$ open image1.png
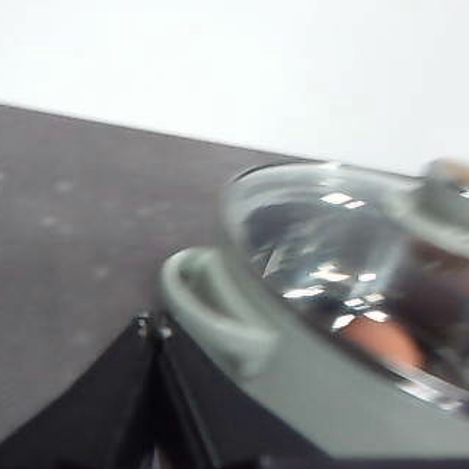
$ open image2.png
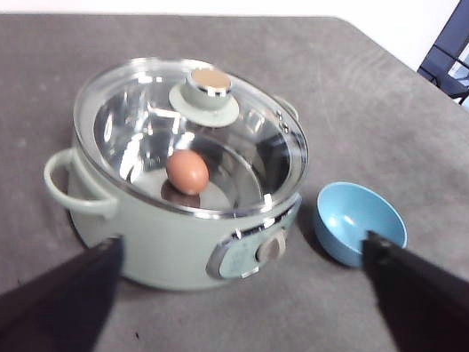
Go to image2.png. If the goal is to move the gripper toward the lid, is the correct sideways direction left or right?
Left

